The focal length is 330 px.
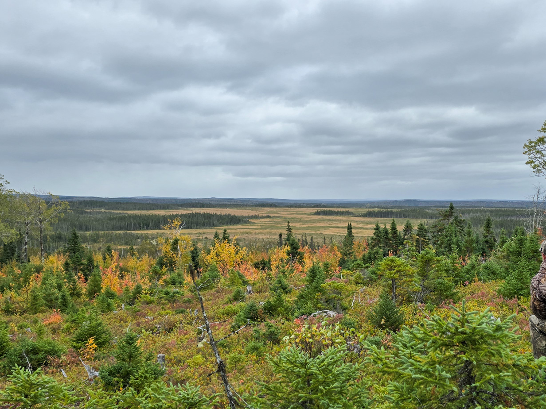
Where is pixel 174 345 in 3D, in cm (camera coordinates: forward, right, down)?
(1304, -372, 549)

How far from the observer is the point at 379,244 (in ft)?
157

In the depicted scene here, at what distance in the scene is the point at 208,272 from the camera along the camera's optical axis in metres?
27.9

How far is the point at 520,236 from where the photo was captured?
1920 centimetres

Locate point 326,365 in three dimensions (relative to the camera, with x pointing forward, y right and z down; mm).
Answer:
(3618, 609, 1796)

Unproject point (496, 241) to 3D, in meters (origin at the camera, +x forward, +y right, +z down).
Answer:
(44.13, 31.47, 5.19)

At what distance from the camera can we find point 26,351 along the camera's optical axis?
37.7 ft

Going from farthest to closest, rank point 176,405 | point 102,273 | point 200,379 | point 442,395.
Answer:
point 102,273 → point 200,379 → point 176,405 → point 442,395

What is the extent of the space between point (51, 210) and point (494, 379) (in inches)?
2065

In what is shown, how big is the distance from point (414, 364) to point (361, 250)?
59038 mm

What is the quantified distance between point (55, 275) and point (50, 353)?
20.0 m

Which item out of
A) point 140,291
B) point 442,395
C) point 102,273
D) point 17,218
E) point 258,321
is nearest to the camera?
point 442,395

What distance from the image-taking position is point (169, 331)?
15772 mm

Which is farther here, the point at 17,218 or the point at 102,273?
the point at 17,218

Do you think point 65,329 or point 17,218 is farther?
point 17,218

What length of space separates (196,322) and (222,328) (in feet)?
6.39

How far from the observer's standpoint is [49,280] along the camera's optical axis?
77.5ft

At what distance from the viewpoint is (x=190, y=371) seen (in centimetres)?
1009

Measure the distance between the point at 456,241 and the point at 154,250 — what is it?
207ft

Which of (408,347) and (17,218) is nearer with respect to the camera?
(408,347)

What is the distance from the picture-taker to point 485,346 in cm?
261

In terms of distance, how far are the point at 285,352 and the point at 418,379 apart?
61.7 inches

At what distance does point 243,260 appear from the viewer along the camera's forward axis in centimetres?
4739
